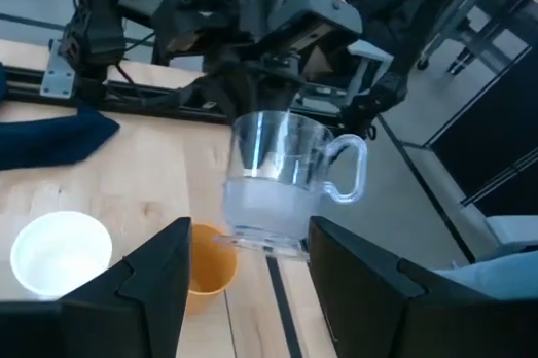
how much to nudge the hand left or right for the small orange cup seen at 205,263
0.031 m to the left
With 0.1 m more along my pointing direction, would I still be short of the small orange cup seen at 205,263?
yes
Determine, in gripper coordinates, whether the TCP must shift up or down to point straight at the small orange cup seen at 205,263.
down
